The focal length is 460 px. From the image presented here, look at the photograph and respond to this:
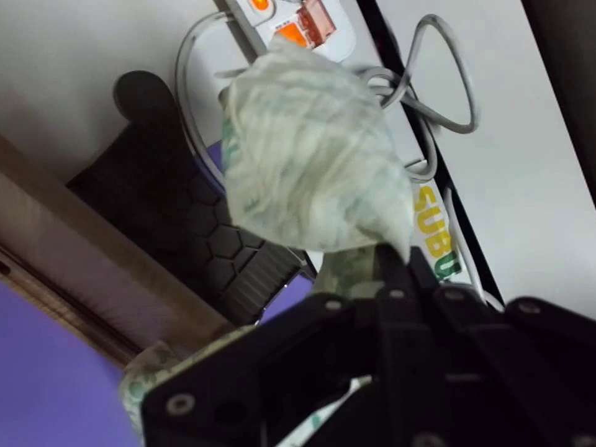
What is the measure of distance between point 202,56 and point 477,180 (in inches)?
11.95

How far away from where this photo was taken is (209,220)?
0.40 meters

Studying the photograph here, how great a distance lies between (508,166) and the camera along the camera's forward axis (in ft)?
1.60

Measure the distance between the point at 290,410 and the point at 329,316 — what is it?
0.02m

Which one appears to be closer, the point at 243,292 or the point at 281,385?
the point at 281,385

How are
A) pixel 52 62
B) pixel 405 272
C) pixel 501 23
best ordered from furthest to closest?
pixel 501 23 → pixel 52 62 → pixel 405 272

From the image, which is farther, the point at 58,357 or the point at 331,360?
the point at 58,357

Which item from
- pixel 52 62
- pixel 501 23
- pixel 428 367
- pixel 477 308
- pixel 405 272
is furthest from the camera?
pixel 501 23

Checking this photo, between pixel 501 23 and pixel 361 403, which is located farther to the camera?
pixel 501 23

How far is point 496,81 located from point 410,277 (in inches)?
16.34

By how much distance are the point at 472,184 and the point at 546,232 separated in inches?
4.38

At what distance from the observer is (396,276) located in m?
0.14

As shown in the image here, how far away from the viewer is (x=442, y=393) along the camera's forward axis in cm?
8.1

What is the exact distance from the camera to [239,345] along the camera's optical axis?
0.10 meters

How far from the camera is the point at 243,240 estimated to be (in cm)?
41.2

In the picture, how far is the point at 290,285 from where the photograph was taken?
0.43 meters

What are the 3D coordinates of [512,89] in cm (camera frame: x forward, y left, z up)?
(48.2, -23.1, 14.4)

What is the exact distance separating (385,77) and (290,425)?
15.54 inches

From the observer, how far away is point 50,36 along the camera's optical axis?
0.38 metres

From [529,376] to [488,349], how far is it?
10 millimetres

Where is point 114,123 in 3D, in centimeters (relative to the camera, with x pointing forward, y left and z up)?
(39.3, 15.5, 8.5)

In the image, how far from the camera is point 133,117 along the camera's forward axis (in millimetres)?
390

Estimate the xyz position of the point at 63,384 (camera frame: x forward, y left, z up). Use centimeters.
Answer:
(39.3, 19.8, -13.6)
